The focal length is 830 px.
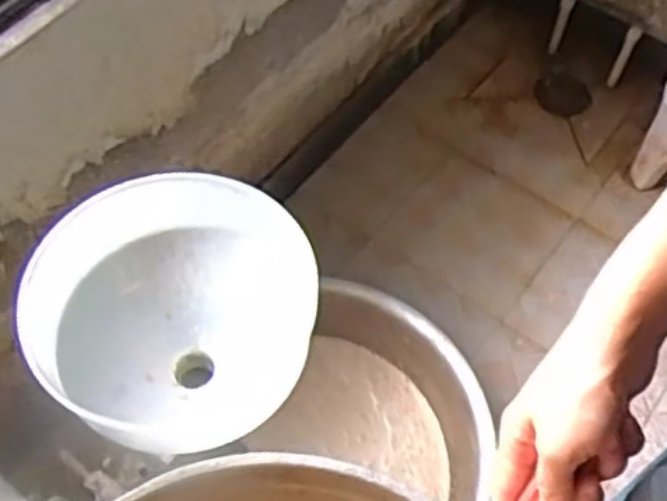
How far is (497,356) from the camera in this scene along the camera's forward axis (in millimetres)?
1469

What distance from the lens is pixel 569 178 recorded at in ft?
5.677

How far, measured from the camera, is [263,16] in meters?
1.230

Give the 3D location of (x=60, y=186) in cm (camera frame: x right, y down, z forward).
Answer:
(-35.6, -8.3, 107.3)

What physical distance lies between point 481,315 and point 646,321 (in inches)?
42.99

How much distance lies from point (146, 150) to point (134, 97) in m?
0.103

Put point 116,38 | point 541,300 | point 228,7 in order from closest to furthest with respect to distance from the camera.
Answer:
point 116,38, point 228,7, point 541,300

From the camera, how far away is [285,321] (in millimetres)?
778

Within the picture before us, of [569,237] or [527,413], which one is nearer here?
[527,413]

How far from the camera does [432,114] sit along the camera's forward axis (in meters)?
1.735

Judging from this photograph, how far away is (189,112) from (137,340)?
0.491 metres

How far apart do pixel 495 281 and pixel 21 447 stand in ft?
2.876

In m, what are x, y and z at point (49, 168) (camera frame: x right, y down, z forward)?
(-0.360, -0.104, 1.043)

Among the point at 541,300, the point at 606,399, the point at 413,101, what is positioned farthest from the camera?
the point at 413,101

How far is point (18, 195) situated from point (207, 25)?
0.347m

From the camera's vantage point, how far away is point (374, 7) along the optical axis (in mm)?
1549

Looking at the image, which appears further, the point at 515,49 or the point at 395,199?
the point at 515,49

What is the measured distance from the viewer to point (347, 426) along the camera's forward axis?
1358 millimetres

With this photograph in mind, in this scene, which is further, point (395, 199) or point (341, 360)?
point (395, 199)

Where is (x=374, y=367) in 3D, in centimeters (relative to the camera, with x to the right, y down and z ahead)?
(6.9, 19.8, 139.6)

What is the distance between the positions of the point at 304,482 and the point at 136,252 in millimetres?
313

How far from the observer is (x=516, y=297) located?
1.545 metres

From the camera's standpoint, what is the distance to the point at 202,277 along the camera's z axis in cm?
83.9
